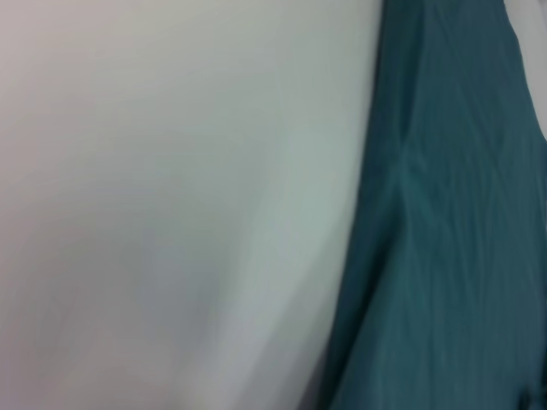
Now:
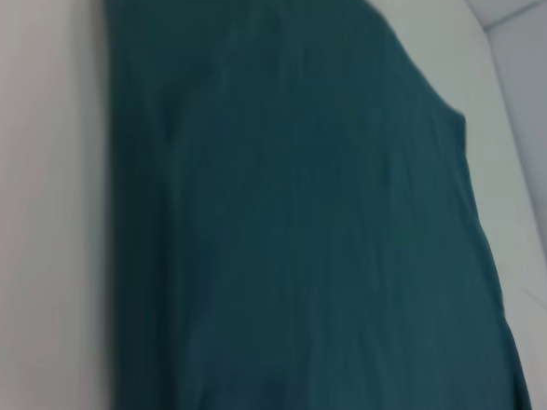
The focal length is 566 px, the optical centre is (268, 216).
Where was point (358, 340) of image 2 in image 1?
[471, 308]
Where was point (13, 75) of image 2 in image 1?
[358, 12]
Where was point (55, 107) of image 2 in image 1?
[369, 42]
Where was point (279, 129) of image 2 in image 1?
[457, 130]
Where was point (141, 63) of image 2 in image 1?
[409, 39]
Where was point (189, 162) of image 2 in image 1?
[417, 118]
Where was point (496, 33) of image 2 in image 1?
out of view
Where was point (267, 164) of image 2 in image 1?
[448, 149]
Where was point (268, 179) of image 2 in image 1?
[447, 159]
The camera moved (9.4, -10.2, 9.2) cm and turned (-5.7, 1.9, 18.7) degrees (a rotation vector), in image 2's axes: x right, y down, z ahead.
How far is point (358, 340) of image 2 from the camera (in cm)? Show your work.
Match in image 1: (471, 308)
Lens distortion: small
Without the rotation = (471, 308) rotated by (5.7, -1.9, -18.7) degrees = (459, 186)
Parallax in y = 186 - 340 = -154 px
Pixels from centre = 186 - 216 = -30 px
Depth = (focal length · move down - pixels from centre · move ahead) / parallax = (566 · (-10.2) - (-30) · 9.2) / (-154) = (-5773.2 - (-276)) / (-154) = -5497.2 / (-154) = 35.7 cm
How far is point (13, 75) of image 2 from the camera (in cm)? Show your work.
Match in image 1: (358, 12)
Lens distortion: small
Without the rotation = (358, 12) rotated by (5.7, -1.9, -18.7) degrees = (260, -69)
Parallax in x = 260 - 13 = 247 px
Pixels from centre = 260 - 268 = -8 px
Depth = (focal length · move right - pixels from centre · move ahead) / parallax = (566 · 9.4 - (-8) · 9.2) / 247 = (5320.4 - (-73.6)) / 247 = 5394 / 247 = 21.8 cm
